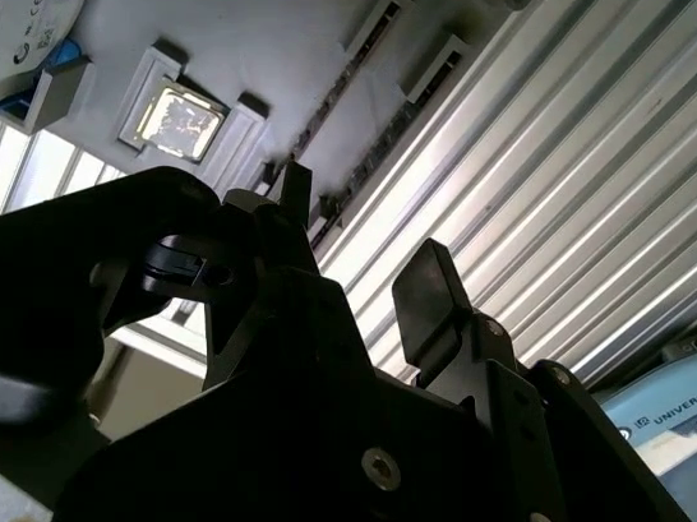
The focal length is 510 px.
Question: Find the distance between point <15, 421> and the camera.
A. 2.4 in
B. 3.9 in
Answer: A

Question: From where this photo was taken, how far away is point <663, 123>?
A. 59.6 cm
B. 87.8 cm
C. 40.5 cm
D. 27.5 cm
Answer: D

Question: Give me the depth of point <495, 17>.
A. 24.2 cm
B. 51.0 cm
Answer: A

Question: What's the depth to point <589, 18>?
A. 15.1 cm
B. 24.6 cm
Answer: B

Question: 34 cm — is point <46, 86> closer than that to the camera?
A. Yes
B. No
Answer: A

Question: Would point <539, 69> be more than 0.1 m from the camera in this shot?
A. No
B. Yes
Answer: B

